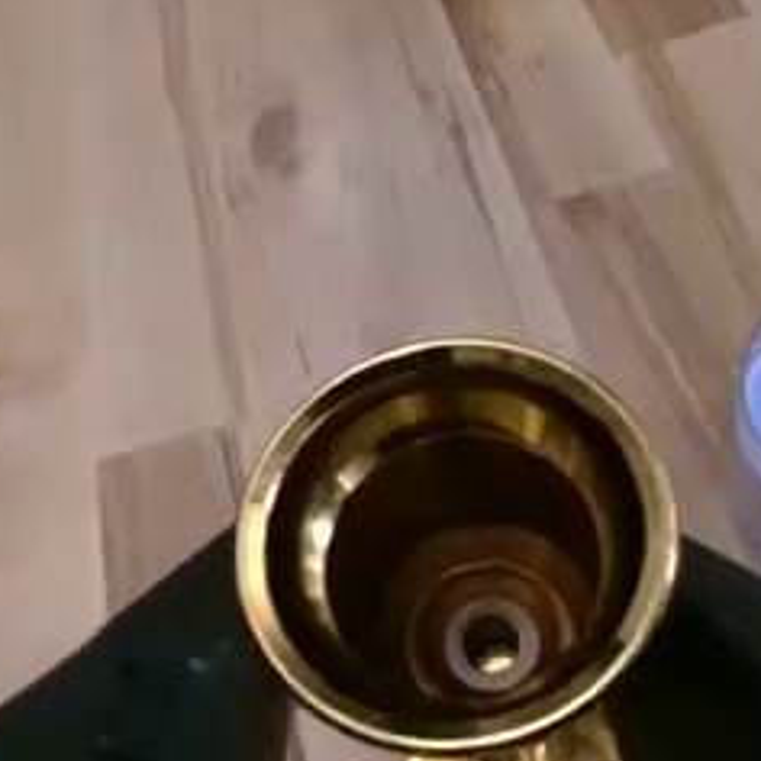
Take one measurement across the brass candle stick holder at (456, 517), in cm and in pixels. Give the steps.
True span ≈ 2.8 cm
Edge pixels: (259, 640), (646, 640)
Span in the image = 646 - 259 = 387 px
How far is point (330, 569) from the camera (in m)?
0.09
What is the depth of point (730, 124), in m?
0.30
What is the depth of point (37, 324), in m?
0.32
